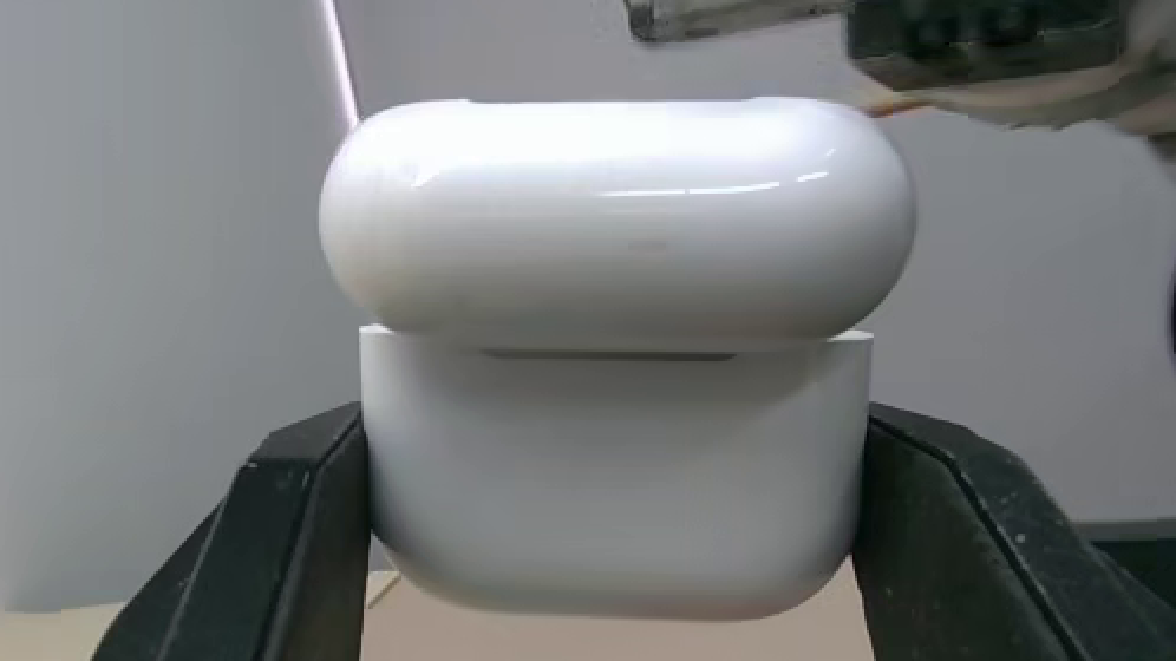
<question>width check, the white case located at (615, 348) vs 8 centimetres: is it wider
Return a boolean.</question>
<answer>false</answer>
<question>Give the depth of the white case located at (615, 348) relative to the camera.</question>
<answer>8.0 centimetres</answer>
